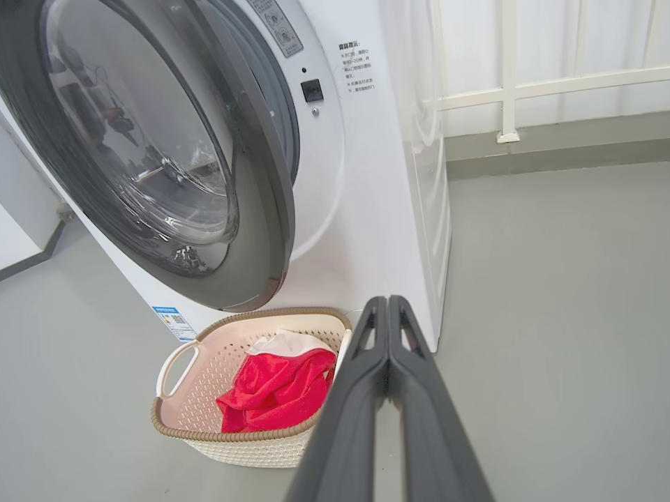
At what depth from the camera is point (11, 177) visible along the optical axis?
193.1cm

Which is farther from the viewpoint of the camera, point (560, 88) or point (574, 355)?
point (560, 88)

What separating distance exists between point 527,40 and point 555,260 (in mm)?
830

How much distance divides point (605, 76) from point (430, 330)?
1.155m

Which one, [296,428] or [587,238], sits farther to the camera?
[587,238]

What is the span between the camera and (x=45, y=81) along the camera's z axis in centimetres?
51.7

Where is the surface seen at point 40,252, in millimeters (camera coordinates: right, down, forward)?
(-1447, 11, 1830)

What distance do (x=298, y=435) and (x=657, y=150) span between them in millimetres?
1331

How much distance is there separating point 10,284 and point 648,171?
2542 millimetres

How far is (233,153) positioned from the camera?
323mm

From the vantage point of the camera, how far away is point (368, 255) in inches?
20.84

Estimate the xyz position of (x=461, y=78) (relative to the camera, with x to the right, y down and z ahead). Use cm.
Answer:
(45.8, -62.7, 125.9)

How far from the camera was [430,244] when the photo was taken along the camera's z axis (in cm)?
58.5

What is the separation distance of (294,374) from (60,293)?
1.319 metres

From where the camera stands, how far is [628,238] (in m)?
0.762

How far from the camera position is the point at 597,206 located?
2.963 feet

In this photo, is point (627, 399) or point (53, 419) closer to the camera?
point (627, 399)

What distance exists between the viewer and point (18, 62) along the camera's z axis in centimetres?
49.8

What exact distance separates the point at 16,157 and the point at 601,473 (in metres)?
2.747

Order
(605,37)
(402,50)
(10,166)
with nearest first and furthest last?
1. (402,50)
2. (605,37)
3. (10,166)

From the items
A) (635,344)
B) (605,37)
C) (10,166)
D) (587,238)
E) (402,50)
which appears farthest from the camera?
(10,166)

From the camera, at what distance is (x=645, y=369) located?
497 millimetres

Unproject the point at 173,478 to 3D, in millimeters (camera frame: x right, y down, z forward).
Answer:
(-284, 400, 598)
